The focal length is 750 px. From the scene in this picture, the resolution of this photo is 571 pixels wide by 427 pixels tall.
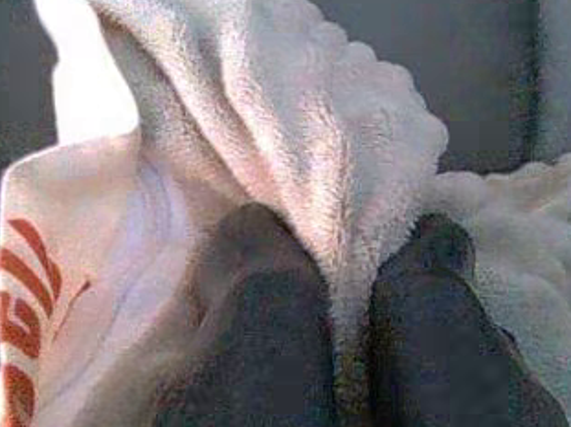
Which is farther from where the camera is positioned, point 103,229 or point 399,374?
point 103,229

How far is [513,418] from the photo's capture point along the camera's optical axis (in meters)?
0.06

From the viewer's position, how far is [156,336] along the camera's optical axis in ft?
0.29

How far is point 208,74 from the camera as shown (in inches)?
4.42

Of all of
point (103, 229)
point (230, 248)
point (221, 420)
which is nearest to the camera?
point (221, 420)

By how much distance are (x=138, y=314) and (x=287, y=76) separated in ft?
0.13

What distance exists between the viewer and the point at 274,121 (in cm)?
9.8

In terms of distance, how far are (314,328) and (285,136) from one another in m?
0.03

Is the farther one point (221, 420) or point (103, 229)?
point (103, 229)

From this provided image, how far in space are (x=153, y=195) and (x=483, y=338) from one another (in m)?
0.06

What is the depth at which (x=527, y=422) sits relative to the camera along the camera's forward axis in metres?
0.06

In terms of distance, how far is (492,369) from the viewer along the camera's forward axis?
0.07 metres

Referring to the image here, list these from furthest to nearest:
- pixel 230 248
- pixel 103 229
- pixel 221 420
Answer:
1. pixel 103 229
2. pixel 230 248
3. pixel 221 420

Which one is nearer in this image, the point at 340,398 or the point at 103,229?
the point at 340,398

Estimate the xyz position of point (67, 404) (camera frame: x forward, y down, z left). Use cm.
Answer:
(8.7, 2.2, 2.5)

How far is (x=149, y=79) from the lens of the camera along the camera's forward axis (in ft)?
0.39

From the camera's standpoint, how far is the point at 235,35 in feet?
0.37

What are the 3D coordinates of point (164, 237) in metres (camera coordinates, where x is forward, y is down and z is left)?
(0.112, 0.004, 0.018)

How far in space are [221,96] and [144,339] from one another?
38 millimetres

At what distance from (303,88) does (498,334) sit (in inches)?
1.88

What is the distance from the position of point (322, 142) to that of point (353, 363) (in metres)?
0.03

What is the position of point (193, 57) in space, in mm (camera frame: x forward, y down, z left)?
(113, -24, 14)

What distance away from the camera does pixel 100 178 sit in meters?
0.11
